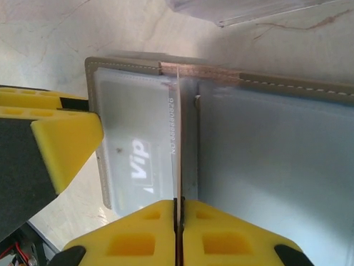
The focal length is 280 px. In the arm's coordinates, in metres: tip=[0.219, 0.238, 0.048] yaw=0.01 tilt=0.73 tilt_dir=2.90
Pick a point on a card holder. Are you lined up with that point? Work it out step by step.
Card holder: at (292, 173)
Spot straight below the gripper: (232, 174)
Gap right in the picture ≈ 0.024 m
Gap up in the picture ≈ 0.010 m
Picture right, in the arm's axes = (cos(yaw), sin(yaw)) = (cos(0.01), sin(0.01)) = (1.000, 0.010)
Picture up, in the arm's axes = (-sin(yaw), cos(yaw)) = (-0.010, 1.000)
Move = gap right × picture right + gap up × picture up = 0.024 × (1.000, 0.010) + 0.010 × (-0.010, 1.000) = (0.024, 0.010) m
Target = tip + move = (0.219, 0.238) + (0.024, 0.010) = (0.243, 0.248) m
Length of the move = √(0.024² + 0.010²) = 0.026 m
Lined up (within 0.02 m)? 0.026 ≥ 0.02, so no
